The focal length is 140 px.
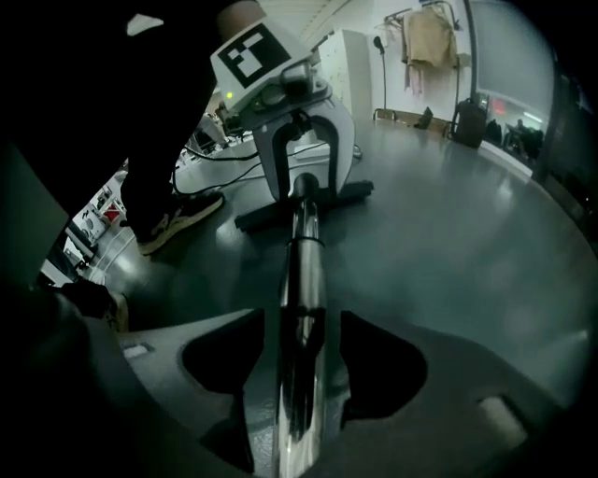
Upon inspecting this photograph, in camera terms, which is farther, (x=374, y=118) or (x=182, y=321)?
(x=374, y=118)

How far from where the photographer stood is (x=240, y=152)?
34.60 inches

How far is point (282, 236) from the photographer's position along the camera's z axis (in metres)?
0.251

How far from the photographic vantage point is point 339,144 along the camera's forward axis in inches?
5.06

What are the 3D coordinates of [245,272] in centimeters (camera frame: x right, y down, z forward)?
(-8.9, 5.3, 21.5)

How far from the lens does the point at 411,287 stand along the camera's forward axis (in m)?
0.150

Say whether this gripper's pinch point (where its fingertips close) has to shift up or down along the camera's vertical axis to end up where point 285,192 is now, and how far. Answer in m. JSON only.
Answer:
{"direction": "up", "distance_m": 0.110}

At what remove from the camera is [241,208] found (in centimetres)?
34.8

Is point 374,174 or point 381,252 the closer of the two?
point 381,252

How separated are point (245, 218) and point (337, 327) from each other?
0.733 feet

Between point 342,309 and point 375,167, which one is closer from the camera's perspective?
point 342,309

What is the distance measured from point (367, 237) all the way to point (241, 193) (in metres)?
0.377

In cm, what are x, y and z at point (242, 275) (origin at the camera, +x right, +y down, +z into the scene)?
(-9.3, 5.8, 21.1)

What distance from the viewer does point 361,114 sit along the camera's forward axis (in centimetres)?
166.2

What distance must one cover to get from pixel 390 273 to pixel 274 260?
0.561ft

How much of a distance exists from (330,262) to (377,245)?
7.9 centimetres

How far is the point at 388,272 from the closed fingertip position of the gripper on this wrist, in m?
0.141

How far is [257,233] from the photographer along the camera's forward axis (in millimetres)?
270

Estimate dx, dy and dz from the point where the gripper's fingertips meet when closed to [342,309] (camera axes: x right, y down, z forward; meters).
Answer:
(0.056, 0.030, 0.046)

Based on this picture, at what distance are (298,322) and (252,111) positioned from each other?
0.204 meters

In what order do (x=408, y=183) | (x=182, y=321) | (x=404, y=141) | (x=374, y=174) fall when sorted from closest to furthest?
(x=182, y=321)
(x=408, y=183)
(x=374, y=174)
(x=404, y=141)

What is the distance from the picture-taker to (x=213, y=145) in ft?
6.613

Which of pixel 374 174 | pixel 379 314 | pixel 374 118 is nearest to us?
pixel 379 314

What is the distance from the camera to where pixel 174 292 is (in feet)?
0.681

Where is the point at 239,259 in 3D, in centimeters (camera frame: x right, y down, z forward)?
(-10.8, 3.5, 23.5)

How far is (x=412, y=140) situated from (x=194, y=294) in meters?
1.163

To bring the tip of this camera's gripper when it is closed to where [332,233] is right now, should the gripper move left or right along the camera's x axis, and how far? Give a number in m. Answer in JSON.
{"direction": "right", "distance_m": 0.060}
